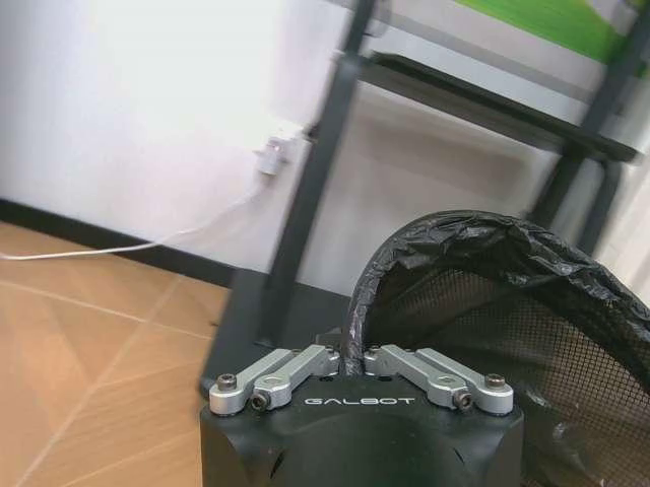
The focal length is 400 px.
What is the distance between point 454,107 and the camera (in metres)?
0.733

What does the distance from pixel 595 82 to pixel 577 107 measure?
0.060 meters

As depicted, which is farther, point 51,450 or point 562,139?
point 562,139

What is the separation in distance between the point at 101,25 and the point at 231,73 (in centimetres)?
27.9

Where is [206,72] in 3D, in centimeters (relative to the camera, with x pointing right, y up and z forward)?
(-26.1, 38.3, 85.9)

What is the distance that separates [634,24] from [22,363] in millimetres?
1214

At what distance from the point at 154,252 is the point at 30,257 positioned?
25.0 cm

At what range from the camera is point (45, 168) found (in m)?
0.916

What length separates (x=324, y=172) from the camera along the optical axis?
0.647 m

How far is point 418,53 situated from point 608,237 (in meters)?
0.573

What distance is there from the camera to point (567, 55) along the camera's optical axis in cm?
87.1

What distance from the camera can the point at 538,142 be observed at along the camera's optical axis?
0.808m

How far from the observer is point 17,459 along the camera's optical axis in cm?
46.8

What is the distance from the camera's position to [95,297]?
80.3cm

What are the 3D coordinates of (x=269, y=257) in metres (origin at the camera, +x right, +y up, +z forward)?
(-0.144, -0.020, 1.001)

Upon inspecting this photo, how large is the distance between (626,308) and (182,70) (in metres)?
0.899

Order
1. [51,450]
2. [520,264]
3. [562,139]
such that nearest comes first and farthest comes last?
[520,264]
[51,450]
[562,139]

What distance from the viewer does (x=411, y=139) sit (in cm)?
91.8

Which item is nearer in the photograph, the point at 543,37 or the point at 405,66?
the point at 405,66

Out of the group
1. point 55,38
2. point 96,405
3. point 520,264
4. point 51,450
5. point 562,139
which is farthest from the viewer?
point 55,38

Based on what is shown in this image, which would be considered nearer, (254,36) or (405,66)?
(405,66)

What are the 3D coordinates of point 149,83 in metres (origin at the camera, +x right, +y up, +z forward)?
(-0.387, 0.362, 0.863)

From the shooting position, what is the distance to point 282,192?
0.950 metres
